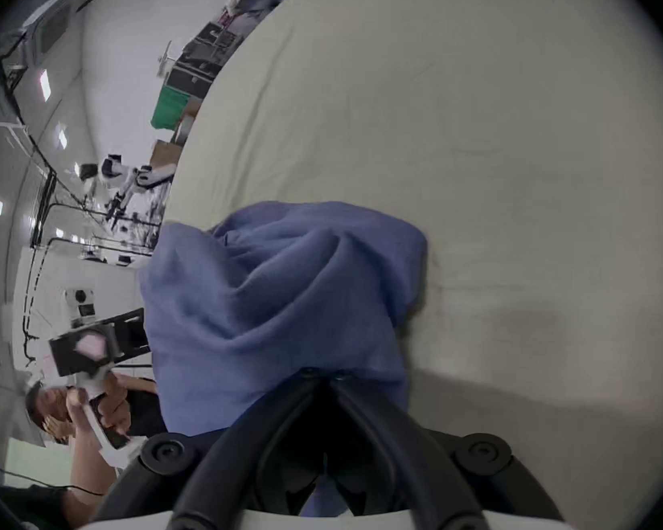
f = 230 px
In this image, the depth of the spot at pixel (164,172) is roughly 201.8 cm.
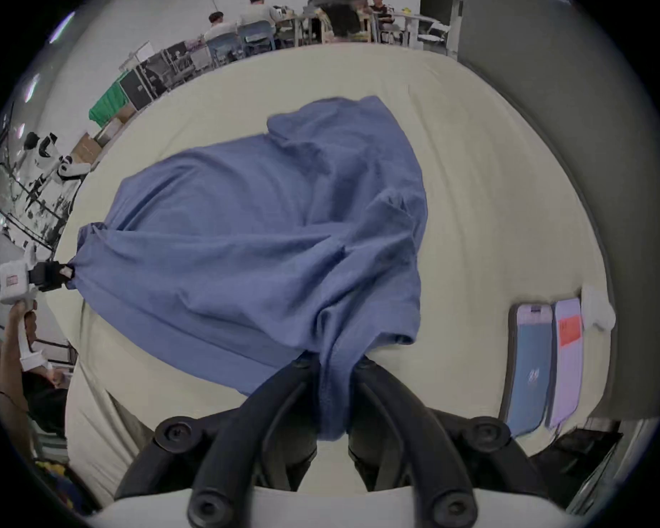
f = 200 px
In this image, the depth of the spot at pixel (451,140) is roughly 25.4 cm.
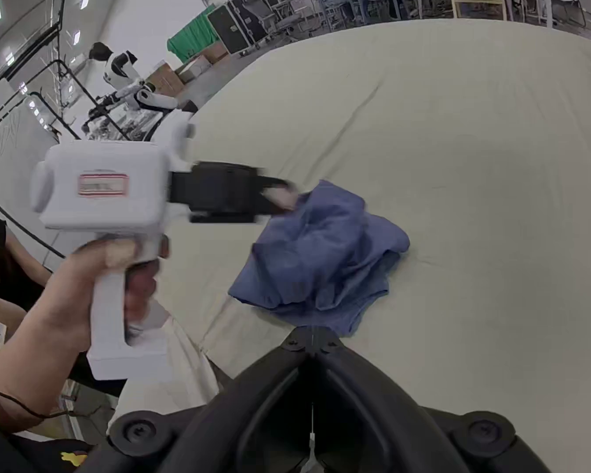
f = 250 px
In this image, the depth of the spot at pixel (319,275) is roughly 30.3 cm.
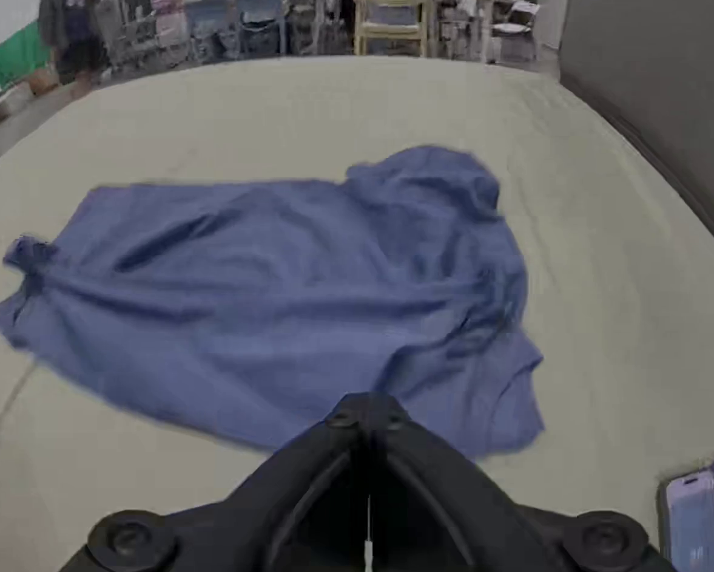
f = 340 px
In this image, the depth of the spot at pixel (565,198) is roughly 42.3 cm.
